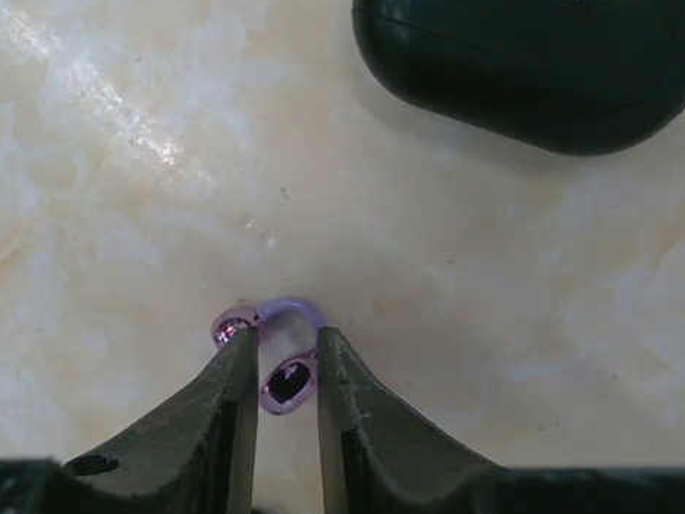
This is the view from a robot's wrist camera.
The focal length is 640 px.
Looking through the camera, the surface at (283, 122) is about 14.7 cm away.
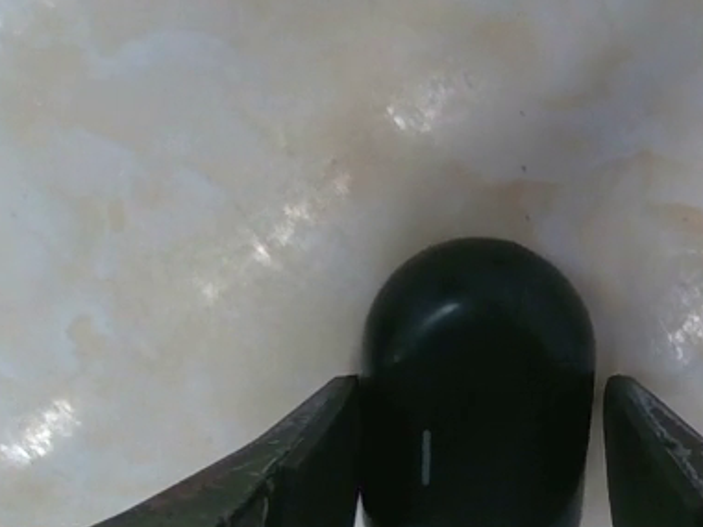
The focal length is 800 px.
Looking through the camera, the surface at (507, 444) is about 12.7 cm away.
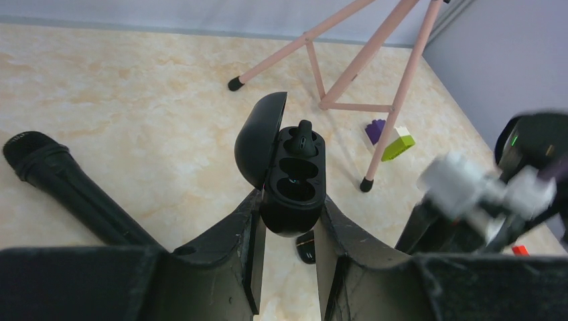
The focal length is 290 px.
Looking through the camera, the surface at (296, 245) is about 39.7 cm away.
